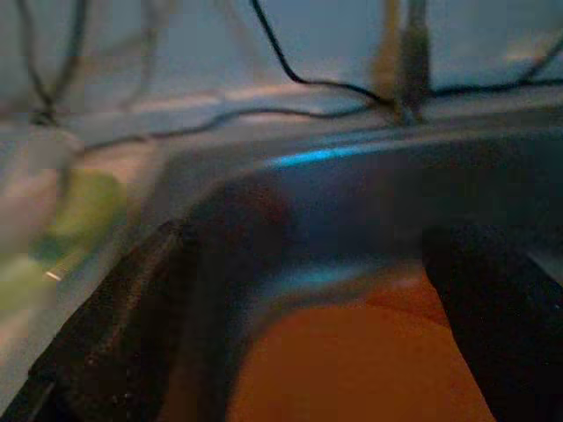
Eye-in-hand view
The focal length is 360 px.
Between pixel [115, 237] and pixel [218, 161], the one lying at greater depth is pixel [218, 161].
Measured from the camera, pixel [474, 90] sits behind pixel [90, 259] by 15.5 cm.
The estimated depth of pixel [323, 127] from the camera is 38.5 cm.
The camera's distance to pixel [48, 112] comes out to 38.9 cm.
The segment joining pixel [218, 161] and pixel [48, 112] has a length of 20.6 cm.
Pixel [532, 377] appears at a camera distance of 6.2 cm.
